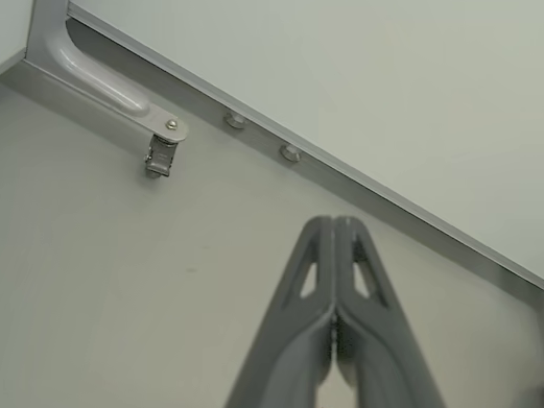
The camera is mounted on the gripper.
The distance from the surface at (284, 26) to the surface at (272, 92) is 10.0 cm.
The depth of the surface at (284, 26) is 65.5 cm.
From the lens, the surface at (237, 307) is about 56.9 cm away.
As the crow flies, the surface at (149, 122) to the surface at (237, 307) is 24.4 cm.
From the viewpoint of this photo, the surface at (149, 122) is 62.6 cm away.
